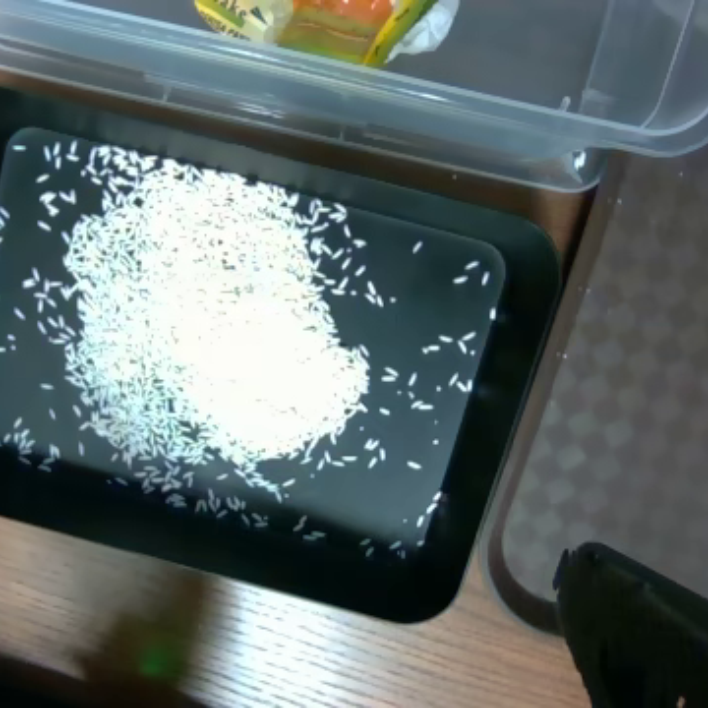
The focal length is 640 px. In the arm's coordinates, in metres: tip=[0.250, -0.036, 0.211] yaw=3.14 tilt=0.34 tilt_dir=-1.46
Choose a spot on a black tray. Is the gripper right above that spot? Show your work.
Black tray: pixel (394, 587)
Spot straight below the gripper: (282, 369)
Gap right in the picture ≈ 0.056 m
Gap up in the picture ≈ -0.106 m
Picture right, in the arm's axes = (cos(yaw), sin(yaw)) = (cos(3.14), sin(3.14)) = (-1.000, 0.002)
Picture up, in the arm's axes = (-sin(yaw), cos(yaw)) = (-0.002, -1.000)
Move = gap right * picture right + gap up * picture up = 0.056 * (-1.000, 0.002) + (-0.106) * (-0.002, -1.000) = (-0.056, 0.106) m
Target = tip + move = (0.250, -0.036) + (-0.056, 0.106) = (0.194, 0.070) m
Length of the move = sqrt((-0.056)^2 + 0.106^2) = 0.120 m
Lined up (within 0.02 m)? 0.120 >= 0.02, so no
